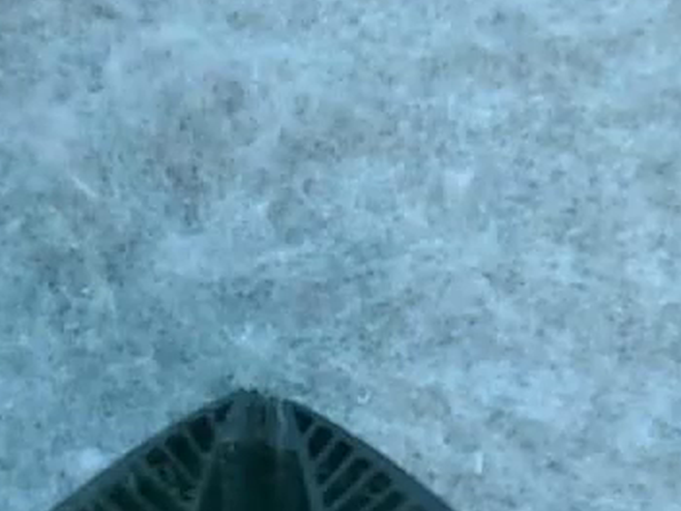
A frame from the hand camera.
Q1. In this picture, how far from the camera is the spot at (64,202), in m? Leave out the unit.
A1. 0.136

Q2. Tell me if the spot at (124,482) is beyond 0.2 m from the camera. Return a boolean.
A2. false

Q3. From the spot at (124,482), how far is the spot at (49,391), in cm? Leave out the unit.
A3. 3.5

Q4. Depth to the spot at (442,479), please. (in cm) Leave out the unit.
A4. 12.7

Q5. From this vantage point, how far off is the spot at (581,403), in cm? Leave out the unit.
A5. 12.7

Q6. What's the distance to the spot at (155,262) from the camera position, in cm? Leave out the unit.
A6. 13.4

